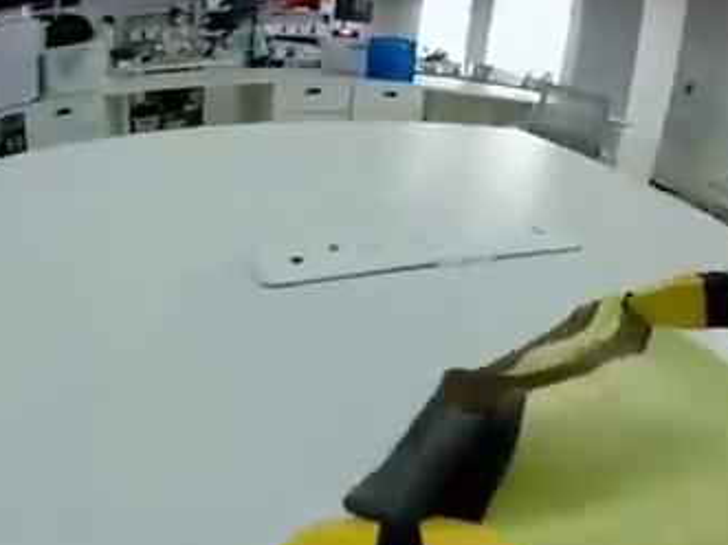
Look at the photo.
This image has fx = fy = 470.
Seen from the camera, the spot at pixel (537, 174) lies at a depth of 63.2 centimeters.
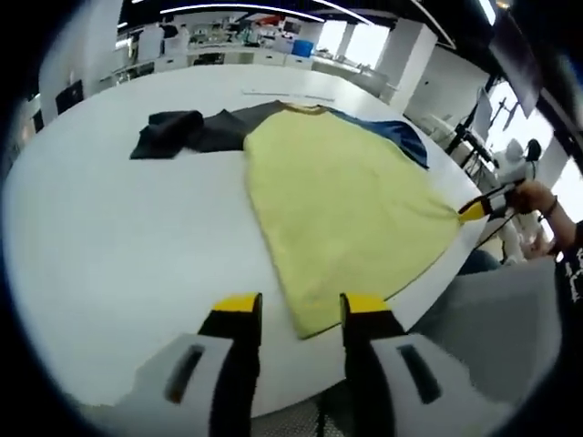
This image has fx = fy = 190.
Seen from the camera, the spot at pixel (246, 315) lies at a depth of 8.4 centimeters.
